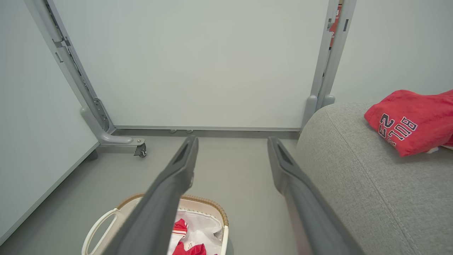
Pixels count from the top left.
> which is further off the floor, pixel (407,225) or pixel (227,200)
Pixel (407,225).
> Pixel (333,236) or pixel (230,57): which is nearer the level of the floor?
Pixel (230,57).
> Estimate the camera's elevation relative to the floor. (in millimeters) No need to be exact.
546 mm.
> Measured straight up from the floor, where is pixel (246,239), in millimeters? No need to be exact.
0 mm.
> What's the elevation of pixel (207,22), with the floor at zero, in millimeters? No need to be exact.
505 mm.
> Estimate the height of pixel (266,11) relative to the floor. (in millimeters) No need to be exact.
522 mm.
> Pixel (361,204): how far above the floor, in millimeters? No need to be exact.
300 mm.
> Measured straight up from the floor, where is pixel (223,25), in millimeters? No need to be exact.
490 mm.
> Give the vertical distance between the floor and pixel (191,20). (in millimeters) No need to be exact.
514 mm.
